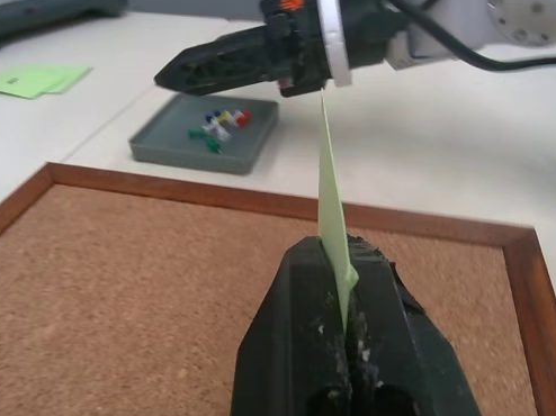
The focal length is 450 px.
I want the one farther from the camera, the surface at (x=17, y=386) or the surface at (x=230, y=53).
the surface at (x=230, y=53)
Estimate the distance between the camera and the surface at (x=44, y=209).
251 mm
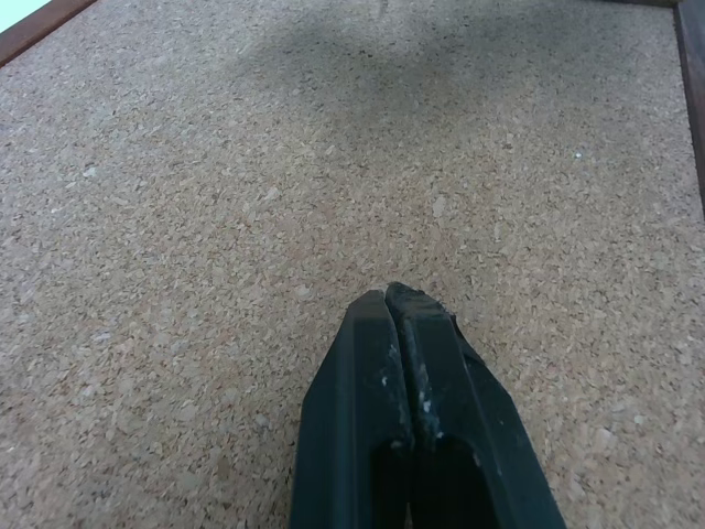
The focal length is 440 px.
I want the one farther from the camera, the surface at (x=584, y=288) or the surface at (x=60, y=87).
the surface at (x=60, y=87)
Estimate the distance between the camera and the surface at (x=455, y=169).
131 mm
